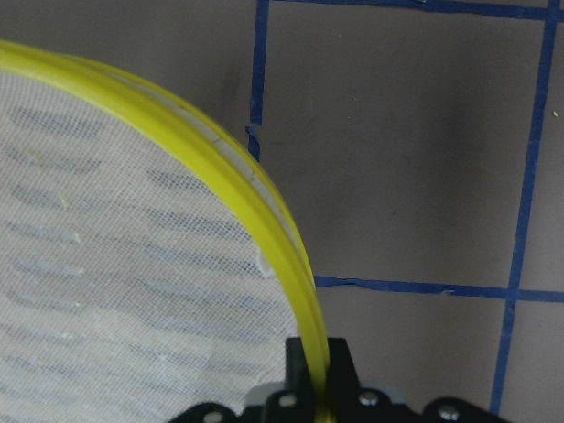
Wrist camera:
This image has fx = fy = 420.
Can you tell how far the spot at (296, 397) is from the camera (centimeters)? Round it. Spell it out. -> eleven centimetres
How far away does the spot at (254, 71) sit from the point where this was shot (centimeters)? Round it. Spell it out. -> thirty-five centimetres
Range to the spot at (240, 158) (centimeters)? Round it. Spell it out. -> thirteen centimetres
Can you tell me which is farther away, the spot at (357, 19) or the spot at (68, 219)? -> the spot at (357, 19)
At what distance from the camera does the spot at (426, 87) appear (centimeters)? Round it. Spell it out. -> thirty-five centimetres
